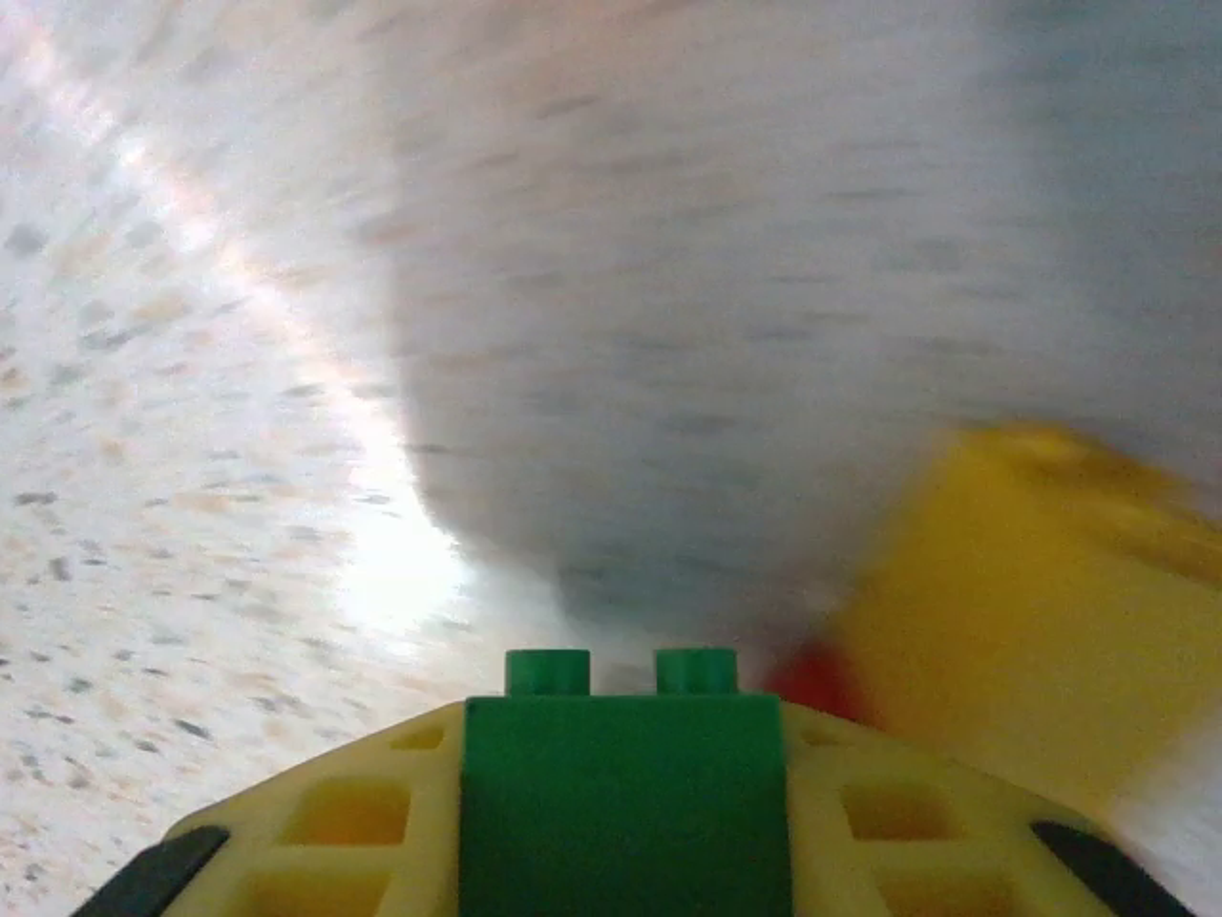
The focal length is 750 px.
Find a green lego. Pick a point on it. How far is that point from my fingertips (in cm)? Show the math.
Where the fingertips would meet: at (624, 744), depth ≈ 9.3 cm
Green lego: at (608, 807), depth ≈ 6.8 cm
Forward = object depth - fingertip depth = 6.8 - 9.3 = -2.5 cm
Right of the fingertips ≈ -0.2 cm
Down from the fingertips ≈ -0.3 cm
Straight-line distance = √(forward² + right² + down²) = √((-2.5)² + (-0.2)² + (-0.3)²) = 2.5 cm
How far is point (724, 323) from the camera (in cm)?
9.3
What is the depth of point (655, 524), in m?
0.106
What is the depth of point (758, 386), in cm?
9.7
